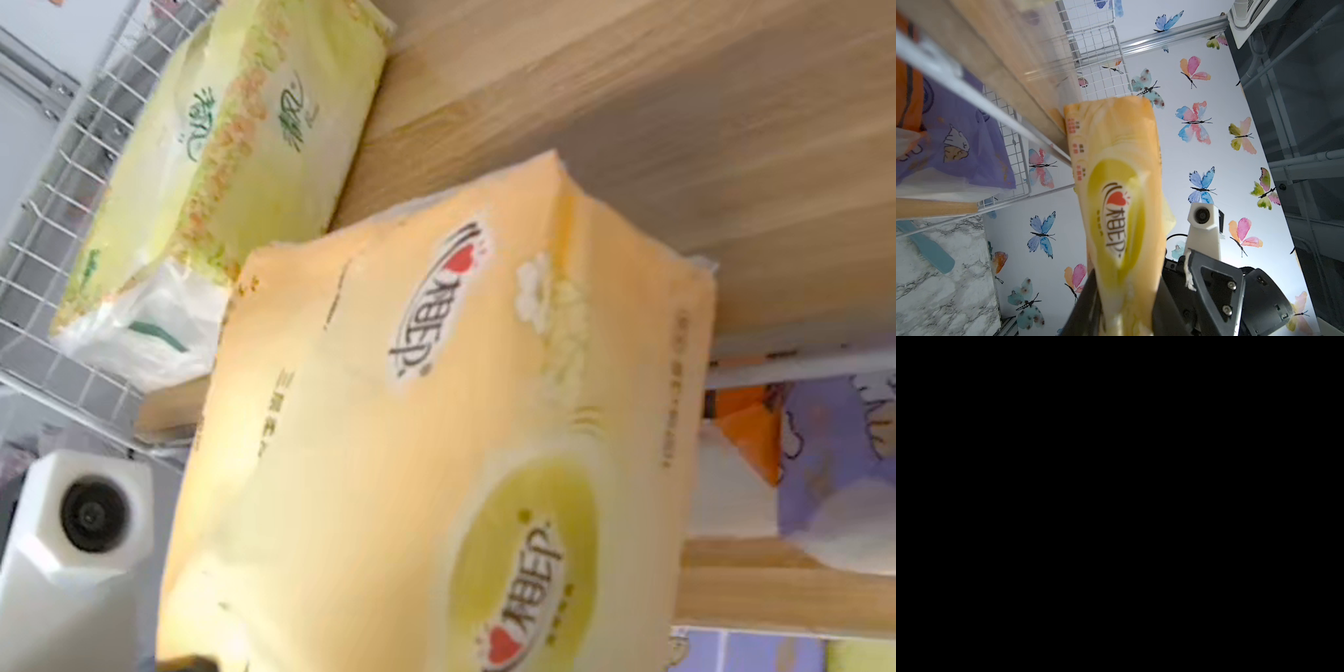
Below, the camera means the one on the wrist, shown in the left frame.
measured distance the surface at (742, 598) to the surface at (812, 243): 7.6 in
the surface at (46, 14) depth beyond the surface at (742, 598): 18.7 in
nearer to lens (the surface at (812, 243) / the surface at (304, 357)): The surface at (812, 243)
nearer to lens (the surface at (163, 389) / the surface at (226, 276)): The surface at (226, 276)
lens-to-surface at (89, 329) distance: 10.8 in
